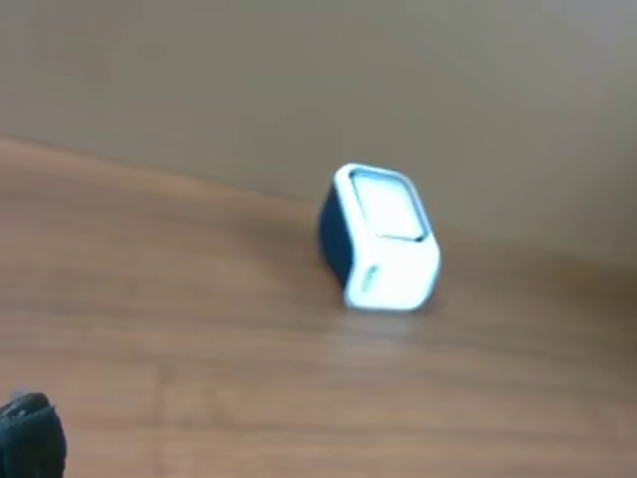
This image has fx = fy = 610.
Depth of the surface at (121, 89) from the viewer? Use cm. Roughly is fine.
60 cm or so.
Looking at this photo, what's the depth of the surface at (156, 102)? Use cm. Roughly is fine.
It's about 61 cm away.
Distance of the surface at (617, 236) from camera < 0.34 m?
No.
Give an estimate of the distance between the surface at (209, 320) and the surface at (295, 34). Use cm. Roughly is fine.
~30 cm
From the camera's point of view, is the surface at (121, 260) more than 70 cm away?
No.
